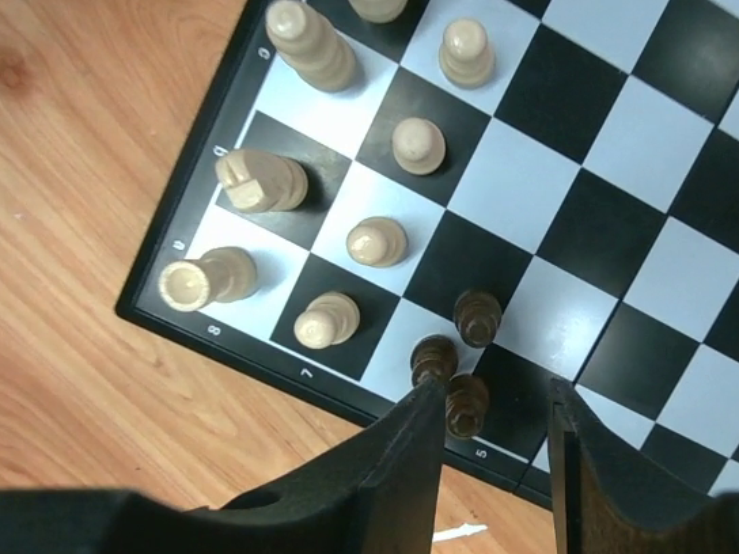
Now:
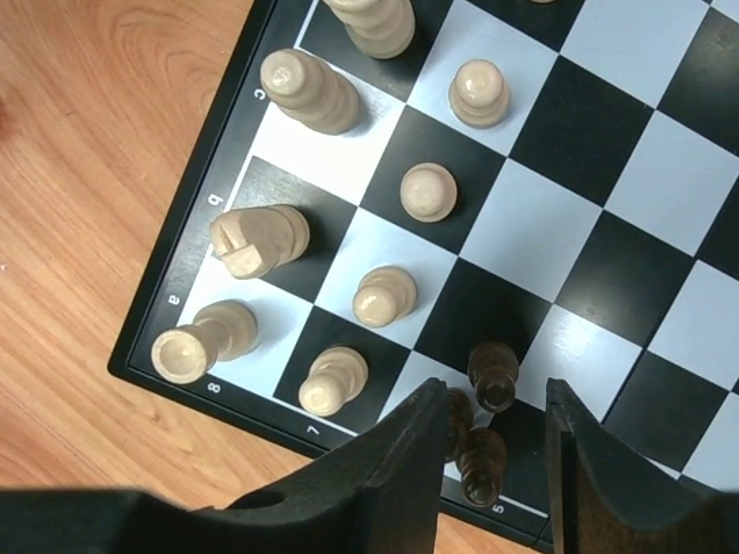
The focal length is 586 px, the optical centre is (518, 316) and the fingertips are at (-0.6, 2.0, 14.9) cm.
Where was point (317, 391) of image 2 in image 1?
[311, 324]
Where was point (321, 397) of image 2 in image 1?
[315, 329]
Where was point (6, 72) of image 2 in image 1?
[27, 32]
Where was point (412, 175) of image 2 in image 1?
[403, 126]
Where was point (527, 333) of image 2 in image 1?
[510, 283]
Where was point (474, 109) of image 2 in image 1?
[461, 64]
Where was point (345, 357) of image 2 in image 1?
[339, 300]
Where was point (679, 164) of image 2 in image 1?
[652, 126]
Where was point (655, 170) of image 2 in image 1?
[629, 131]
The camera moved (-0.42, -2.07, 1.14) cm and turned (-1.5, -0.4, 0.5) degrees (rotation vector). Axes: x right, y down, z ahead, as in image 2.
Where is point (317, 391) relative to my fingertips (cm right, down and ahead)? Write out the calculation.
Same point in image 1: (311, 324)
Lens distortion: small
With the camera's turn undone = (311, 324) rotated by (1.5, 0.4, -0.5) degrees = (316, 310)
Shift in y = 310 − 391 = -81 px
Pixels from centre = 310 − 316 = -6 px
Depth = (focal length × move down − pixels from centre × move ahead) / shift = (586 × (-2.07) − (-6) × 1.14) / (-81) = (-1213.02 − (-6.84)) / (-81) = -1206.18 / (-81) = 14.9 cm
Right of the camera = (x − centre x) × depth / focal length = (317 − 518) × 14.9 / 586 = -5.1 cm
Down from the camera = (y − centre y) × depth / focal length = (391 − 316) × 14.9 / 586 = 1.9 cm
Offset = (right, down, depth) − fingertips = (-5.1, 1.9, 14.9) − (-0.6, 2.0, 14.9) = (-4.5, -0.1, 0.0) cm
If I closed now, would that point be between the fingertips? maybe
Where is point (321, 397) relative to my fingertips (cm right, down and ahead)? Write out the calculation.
Same point in image 1: (315, 329)
Lens distortion: small
With the camera's turn undone = (315, 329) rotated by (1.5, 0.4, -0.5) degrees = (320, 315)
Shift in y = 315 − 397 = -82 px
Pixels from centre = 315 − 316 = -1 px
Depth = (focal length × move down − pixels from centre × move ahead) / shift = (586 × (-2.07) − (-1) × 1.14) / (-82) = (-1213.02 − (-1.14)) / (-82) = -1211.88 / (-82) = 14.8 cm
Right of the camera = (x − centre x) × depth / focal length = (321 − 518) × 14.8 / 586 = -5.0 cm
Down from the camera = (y − centre y) × depth / focal length = (397 − 316) × 14.8 / 586 = 2.0 cm
Offset = (right, down, depth) − fingertips = (-5.0, 2.0, 14.8) − (-0.6, 2.0, 14.9) = (-4.4, 0.0, -0.1) cm
If I closed now, would that point be between the fingertips? maybe
